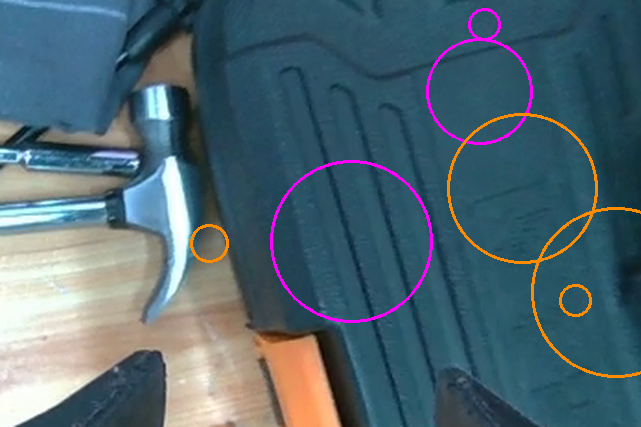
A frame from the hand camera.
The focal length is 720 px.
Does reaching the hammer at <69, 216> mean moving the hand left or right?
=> To center on the hammer at <69, 216>, the arm must translate left.
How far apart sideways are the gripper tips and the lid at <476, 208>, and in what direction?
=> The arm's lateral step to align the jaws with the lid at <476, 208> is 1.9 in right.
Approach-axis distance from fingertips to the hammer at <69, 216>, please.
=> The axial distance from the jaws to the hammer at <69, 216> is 2.9 in.
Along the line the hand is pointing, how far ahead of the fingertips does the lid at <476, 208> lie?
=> Measured along the approach axis, the fingertips are short of the lid at <476, 208> by 2.5 in.
